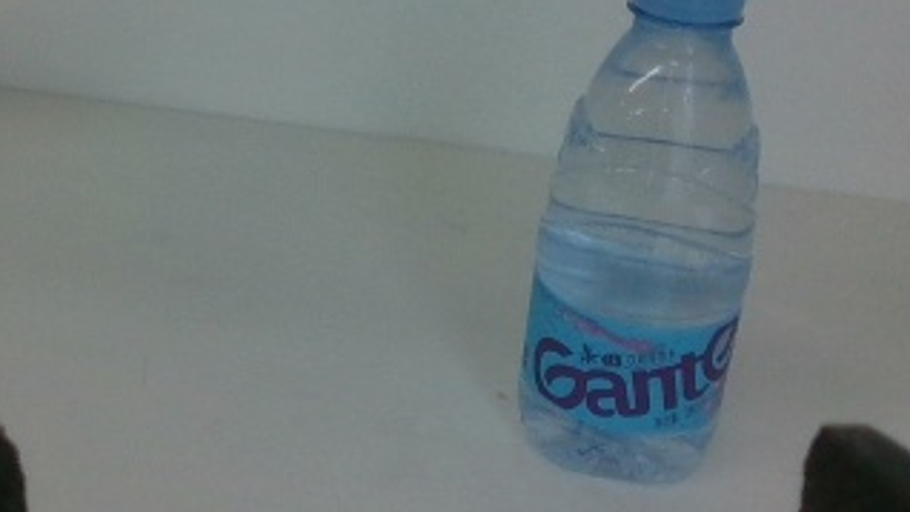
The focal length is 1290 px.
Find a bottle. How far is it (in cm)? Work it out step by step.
Pixel: (653, 187)
Edges: (549, 200), (753, 229)
Size in the image = sqrt((753 - 549)^2 + (229 - 200)^2) = 206 px
Actual size: about 6.0 cm
Depth = focal length * actual size / size in the image = 1290 * 6.0 / 206 = 37.6 cm
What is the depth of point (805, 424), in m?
0.45
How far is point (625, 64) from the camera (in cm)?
36.7
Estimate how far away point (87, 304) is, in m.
0.49
